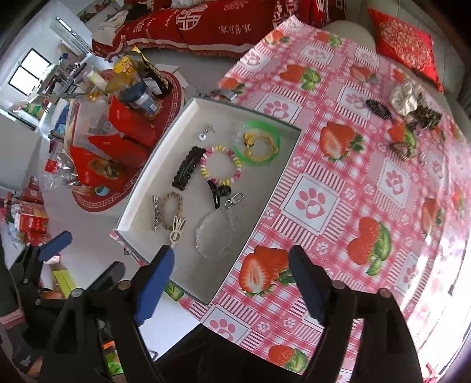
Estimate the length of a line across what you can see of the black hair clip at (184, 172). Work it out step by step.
True size ≈ 7.9 cm
Opposite edges: (176, 188), (199, 147)
Apparent size = √((199 - 176)² + (188 - 147)²) = 47 px
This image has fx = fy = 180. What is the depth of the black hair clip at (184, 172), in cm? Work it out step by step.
Depth = focal length × true size / apparent size = 180 × 7.9 / 47 = 30.3 cm
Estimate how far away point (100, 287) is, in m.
0.11
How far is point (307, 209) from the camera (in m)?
0.25
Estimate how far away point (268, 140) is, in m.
0.27
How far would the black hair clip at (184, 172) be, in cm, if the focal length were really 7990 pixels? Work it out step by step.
Depth = focal length × true size / apparent size = 7990 × 7.9 / 47 = 1343.0 cm
